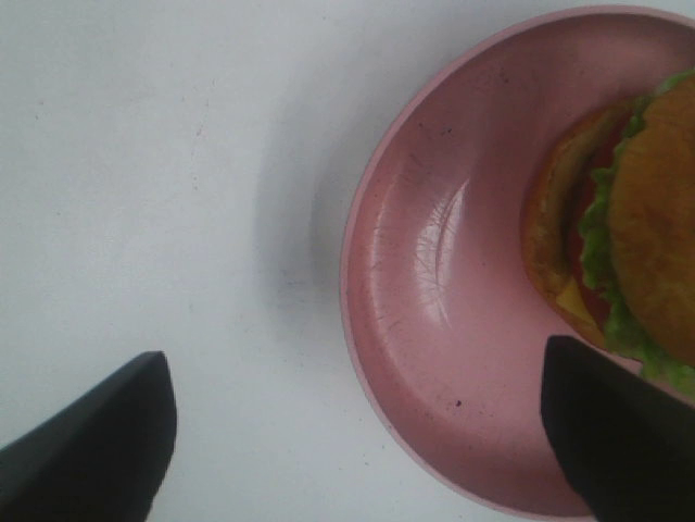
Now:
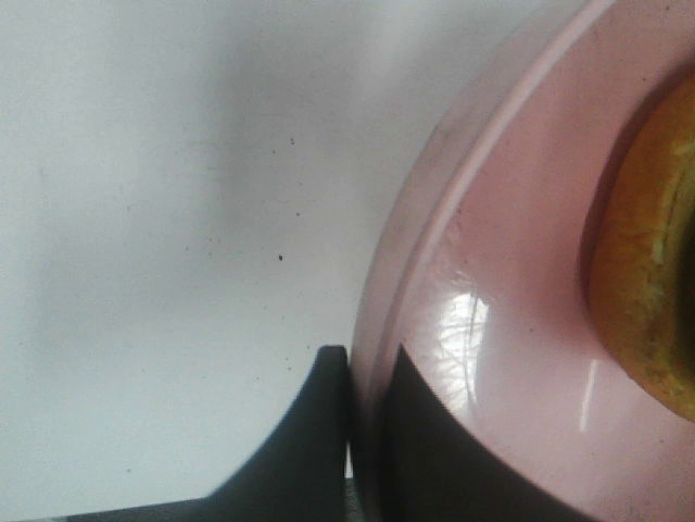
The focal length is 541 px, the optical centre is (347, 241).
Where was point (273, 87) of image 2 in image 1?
[340, 252]
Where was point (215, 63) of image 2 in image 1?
[298, 240]
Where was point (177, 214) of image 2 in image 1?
[271, 344]
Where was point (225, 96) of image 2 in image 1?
[305, 261]
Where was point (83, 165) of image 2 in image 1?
[211, 312]
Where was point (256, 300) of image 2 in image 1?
[329, 409]
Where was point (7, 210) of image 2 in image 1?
[164, 342]
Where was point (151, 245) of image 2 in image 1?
[253, 365]
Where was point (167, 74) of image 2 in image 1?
[266, 250]
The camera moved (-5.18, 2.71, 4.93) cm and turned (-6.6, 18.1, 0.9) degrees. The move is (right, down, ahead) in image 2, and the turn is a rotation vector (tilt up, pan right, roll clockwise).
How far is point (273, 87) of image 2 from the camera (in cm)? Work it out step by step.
Match in image 1: (340, 252)
Lens distortion: small
With the camera's turn undone = (340, 252) rotated by (6.6, -18.1, -0.9) degrees = (161, 189)
Parallax in x = 161 - 273 = -112 px
Pixels from centre = 161 - 347 = -186 px
Depth = (focal length · move right - pixels from centre · move ahead) / parallax = (541 · (-5.18) - (-186) · 4.93) / (-112) = (-2802.38 - (-916.98)) / (-112) = -1885.4 / (-112) = 16.8 cm
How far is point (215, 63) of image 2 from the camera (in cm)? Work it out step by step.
Match in image 1: (298, 240)
Lens distortion: small
With the camera's turn undone = (298, 240) rotated by (6.6, -18.1, -0.9) degrees = (113, 176)
Parallax in y = 176 - 63 = 113 px
Pixels from centre = 176 - 241 = -65 px
Depth = (focal length · move down - pixels from centre · move ahead) / parallax = (541 · 2.71 - (-65) · 4.93) / 113 = (1466.11 - (-320.45)) / 113 = 1786.56 / 113 = 15.8 cm
